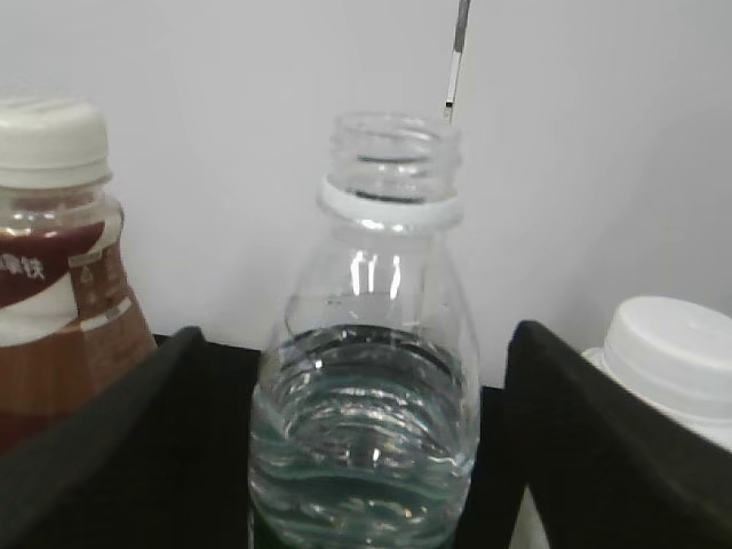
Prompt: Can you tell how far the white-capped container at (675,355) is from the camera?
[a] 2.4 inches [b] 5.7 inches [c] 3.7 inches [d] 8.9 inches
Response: [b] 5.7 inches

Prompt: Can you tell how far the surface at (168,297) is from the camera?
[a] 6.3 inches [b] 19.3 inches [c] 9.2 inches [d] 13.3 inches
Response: [d] 13.3 inches

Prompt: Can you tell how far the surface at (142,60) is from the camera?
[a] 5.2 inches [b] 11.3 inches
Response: [b] 11.3 inches

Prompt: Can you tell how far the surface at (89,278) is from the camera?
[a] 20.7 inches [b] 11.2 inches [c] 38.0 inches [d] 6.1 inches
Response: [d] 6.1 inches

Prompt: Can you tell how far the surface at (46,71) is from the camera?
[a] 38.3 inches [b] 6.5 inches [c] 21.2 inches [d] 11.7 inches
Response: [d] 11.7 inches

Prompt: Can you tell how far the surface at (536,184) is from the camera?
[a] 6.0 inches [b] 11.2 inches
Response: [b] 11.2 inches

